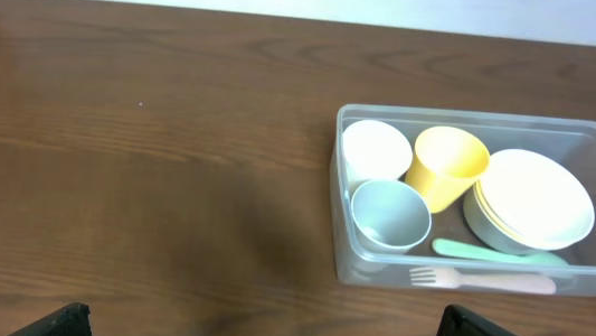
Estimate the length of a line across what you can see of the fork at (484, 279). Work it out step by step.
True size ≈ 14.3 cm
Edges: (410, 275), (555, 284)
Size in pixels = √((555 - 410)² + (284 - 275)²) = 145 px
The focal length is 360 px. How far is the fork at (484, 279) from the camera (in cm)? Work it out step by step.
Distance = focal length × true size / size in pixels = 360 × 14.3 / 145 = 35.5 cm
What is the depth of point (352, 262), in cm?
33.0
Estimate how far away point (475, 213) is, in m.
0.402
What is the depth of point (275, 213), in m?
0.439
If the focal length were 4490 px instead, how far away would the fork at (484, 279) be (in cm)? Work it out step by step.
Distance = focal length × true size / size in pixels = 4490 × 14.3 / 145 = 442.8 cm
